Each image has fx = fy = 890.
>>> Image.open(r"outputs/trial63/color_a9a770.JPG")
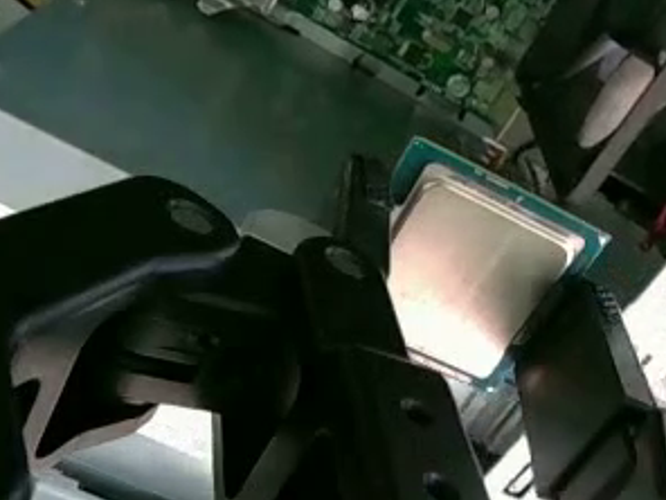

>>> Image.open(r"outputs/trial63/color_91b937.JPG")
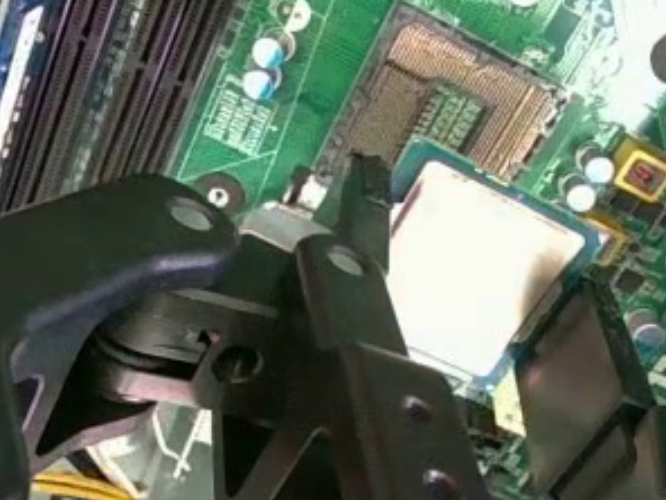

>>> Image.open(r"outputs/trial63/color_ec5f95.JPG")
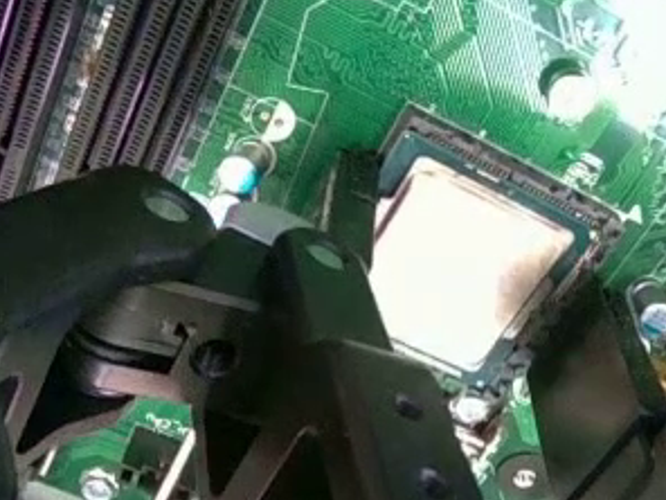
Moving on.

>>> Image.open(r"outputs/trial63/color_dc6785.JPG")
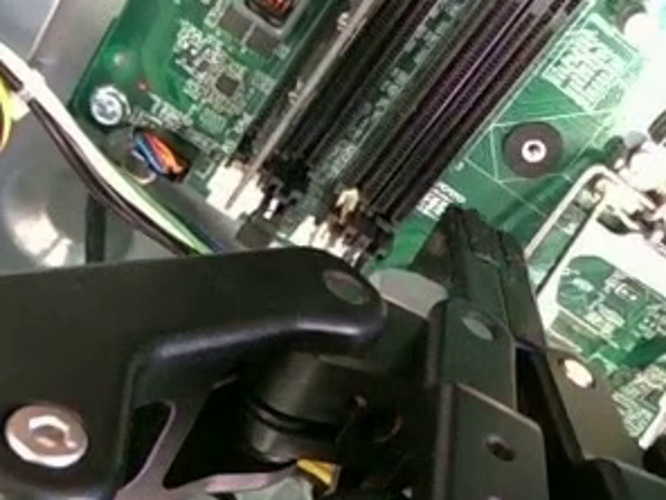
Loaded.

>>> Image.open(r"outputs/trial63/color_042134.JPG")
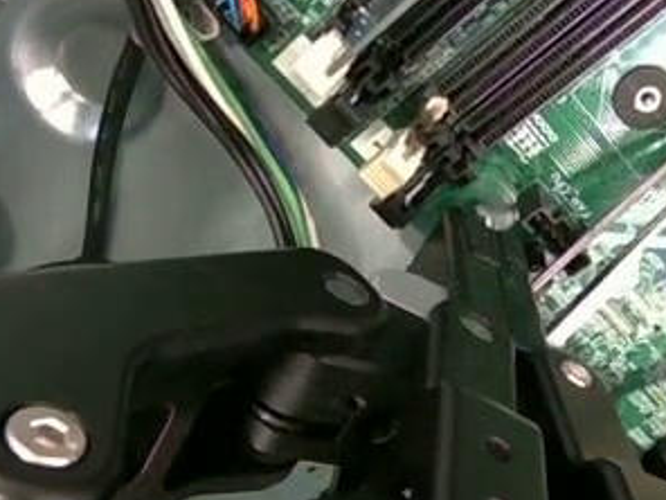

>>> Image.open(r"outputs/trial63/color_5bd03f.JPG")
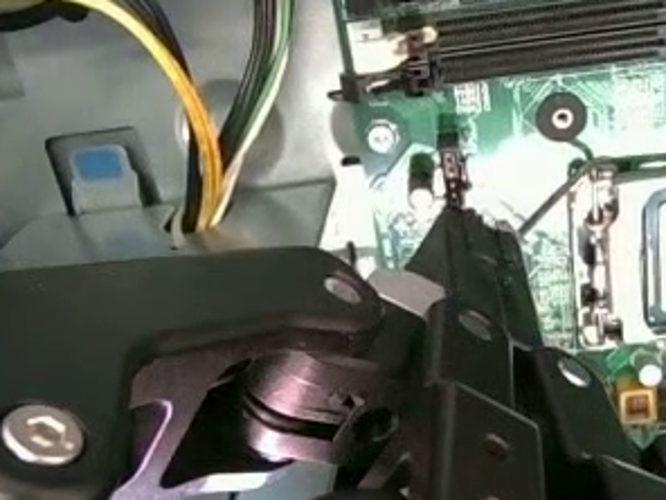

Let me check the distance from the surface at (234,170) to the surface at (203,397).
12.2 centimeters
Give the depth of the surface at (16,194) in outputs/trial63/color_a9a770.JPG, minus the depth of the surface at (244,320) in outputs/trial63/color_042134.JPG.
8.8 centimeters
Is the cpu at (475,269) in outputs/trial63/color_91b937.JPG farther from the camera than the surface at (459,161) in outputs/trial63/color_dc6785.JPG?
No
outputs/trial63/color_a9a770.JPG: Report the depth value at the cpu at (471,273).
14.8 centimeters
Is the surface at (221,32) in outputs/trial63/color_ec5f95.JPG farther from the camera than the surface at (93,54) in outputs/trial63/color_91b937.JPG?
No
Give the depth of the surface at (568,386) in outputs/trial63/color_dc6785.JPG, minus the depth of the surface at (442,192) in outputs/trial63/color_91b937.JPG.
-2.4 centimeters
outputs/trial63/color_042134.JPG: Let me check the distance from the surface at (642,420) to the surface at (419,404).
11.3 centimeters
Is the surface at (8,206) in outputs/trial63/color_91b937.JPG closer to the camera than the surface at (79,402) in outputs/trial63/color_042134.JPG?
No
